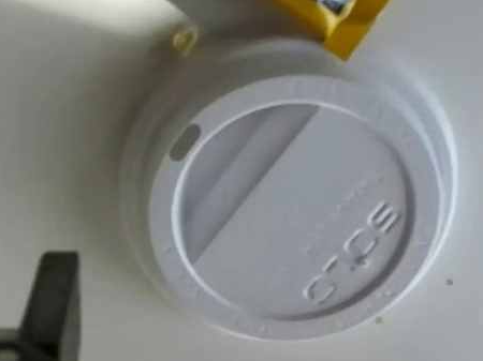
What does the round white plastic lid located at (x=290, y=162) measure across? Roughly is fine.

89 mm

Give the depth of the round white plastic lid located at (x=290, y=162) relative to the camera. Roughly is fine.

210 mm

